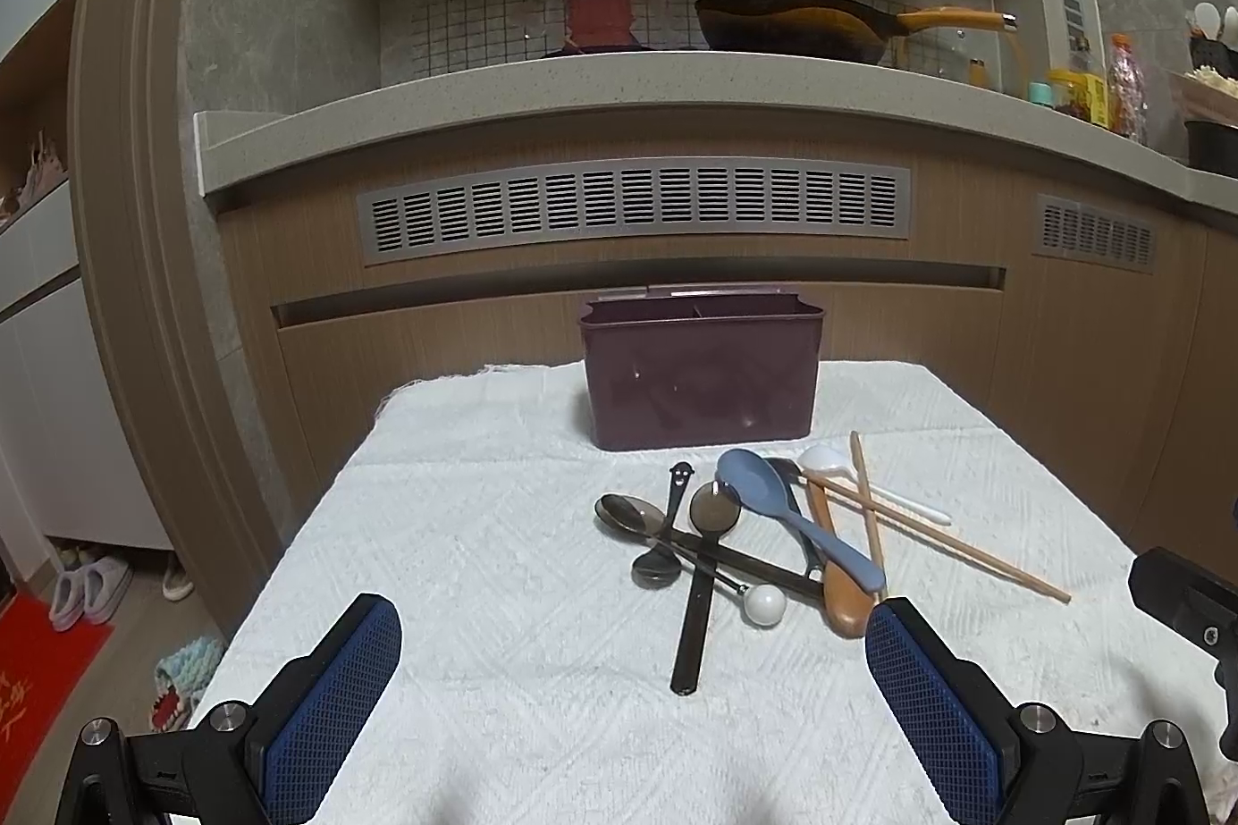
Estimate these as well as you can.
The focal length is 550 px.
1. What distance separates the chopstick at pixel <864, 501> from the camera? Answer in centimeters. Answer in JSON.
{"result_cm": 33.3}
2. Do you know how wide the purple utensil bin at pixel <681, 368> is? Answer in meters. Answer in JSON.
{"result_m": 0.175}
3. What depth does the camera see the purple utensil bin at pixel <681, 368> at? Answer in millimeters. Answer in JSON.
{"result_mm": 397}
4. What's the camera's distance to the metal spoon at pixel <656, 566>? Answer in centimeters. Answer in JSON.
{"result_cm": 30.1}
